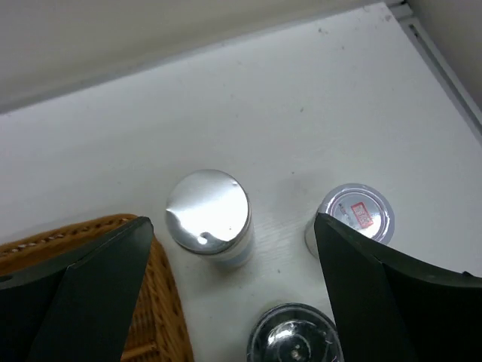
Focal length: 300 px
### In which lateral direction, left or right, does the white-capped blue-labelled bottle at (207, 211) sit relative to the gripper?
The white-capped blue-labelled bottle at (207, 211)? left.

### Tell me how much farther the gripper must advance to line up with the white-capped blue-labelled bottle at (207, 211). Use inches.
About 1.3 in along the axis.

